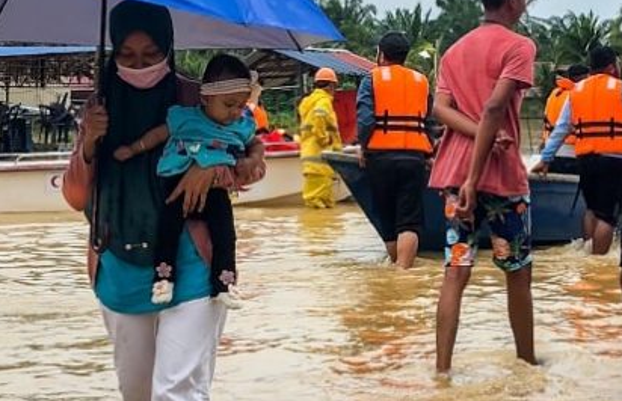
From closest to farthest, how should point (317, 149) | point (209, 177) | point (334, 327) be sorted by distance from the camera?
point (209, 177) < point (334, 327) < point (317, 149)

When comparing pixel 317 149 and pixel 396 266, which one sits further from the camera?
pixel 317 149

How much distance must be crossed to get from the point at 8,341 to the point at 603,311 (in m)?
3.45

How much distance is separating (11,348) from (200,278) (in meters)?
3.30

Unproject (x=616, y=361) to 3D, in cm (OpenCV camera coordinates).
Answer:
(142, 75, 662)

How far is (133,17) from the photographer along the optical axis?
4029 millimetres

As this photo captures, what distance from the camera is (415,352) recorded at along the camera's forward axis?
6.91 m

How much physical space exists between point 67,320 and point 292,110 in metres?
34.0

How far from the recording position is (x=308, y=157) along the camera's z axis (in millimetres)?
16615

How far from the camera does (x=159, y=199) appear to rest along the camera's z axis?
405 cm

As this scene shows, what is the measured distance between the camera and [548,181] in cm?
1170

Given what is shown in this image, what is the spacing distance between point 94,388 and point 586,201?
6006mm

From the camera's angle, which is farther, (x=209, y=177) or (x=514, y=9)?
(x=514, y=9)

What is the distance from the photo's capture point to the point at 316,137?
16145 millimetres

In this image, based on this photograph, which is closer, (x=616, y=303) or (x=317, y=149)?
(x=616, y=303)

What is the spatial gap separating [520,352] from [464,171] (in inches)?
36.3

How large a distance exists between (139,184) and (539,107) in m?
46.4

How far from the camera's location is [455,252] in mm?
6050

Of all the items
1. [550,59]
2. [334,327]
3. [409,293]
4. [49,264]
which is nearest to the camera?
[334,327]

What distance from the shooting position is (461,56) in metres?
6.18

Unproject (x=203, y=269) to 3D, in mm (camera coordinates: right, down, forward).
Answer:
(-314, 200, 4073)

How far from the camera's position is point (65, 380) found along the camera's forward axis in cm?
626

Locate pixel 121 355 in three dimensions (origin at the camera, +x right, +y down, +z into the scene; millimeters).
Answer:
(-570, 466, 4191)
